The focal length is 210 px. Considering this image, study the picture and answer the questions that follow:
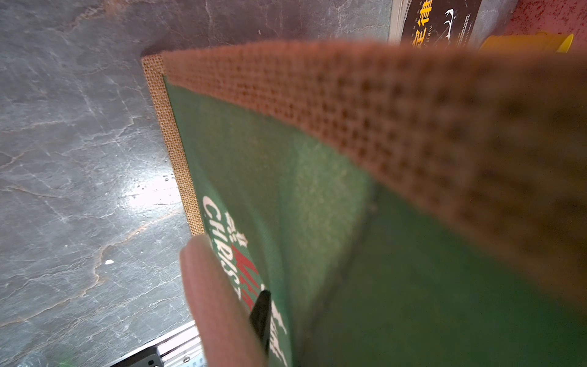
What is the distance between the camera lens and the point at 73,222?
0.179 meters

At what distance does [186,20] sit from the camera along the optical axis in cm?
16.6

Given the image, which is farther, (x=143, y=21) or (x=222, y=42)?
(x=222, y=42)

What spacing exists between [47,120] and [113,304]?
0.630 ft

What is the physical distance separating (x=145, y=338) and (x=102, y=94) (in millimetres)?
290

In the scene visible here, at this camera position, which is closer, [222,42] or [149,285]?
[222,42]

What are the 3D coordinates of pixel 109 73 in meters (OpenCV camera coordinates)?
(-0.136, -0.076, 0.153)

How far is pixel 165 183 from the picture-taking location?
8.16 inches

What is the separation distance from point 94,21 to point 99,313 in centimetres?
26.4

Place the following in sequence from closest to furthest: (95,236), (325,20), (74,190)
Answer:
(74,190)
(95,236)
(325,20)

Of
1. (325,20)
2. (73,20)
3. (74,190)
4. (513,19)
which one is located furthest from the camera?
(513,19)

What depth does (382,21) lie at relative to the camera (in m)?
0.273

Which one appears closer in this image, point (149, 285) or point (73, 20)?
point (73, 20)

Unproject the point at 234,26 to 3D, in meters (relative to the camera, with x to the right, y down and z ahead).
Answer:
(-0.051, -0.130, 0.184)

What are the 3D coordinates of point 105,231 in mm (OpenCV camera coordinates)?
(-177, 44, 196)

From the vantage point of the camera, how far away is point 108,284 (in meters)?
0.219

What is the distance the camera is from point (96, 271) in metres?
0.207

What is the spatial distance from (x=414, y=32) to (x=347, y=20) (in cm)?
12.3

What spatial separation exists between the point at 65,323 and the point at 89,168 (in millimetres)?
166

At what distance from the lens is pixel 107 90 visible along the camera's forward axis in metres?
0.157

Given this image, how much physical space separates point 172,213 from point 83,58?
0.139 metres

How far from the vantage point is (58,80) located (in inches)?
5.58

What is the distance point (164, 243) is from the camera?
23.4cm
